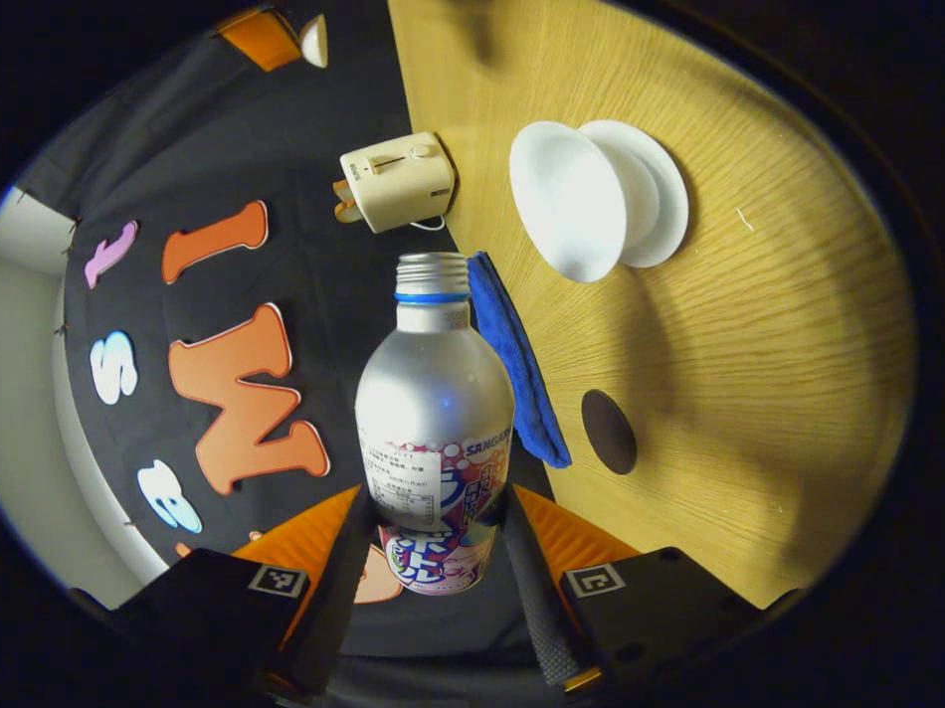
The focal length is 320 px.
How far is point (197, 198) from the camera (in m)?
0.507
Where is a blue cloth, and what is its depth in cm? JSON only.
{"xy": [495, 311], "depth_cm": 41.8}
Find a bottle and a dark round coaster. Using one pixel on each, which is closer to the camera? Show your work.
Bottle: at (434, 391), depth ≈ 9.3 cm
Dark round coaster: at (611, 434), depth ≈ 24.5 cm
Comparison: 9.3 < 24.5
Closer: bottle
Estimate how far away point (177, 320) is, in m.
0.534
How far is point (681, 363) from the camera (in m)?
0.136
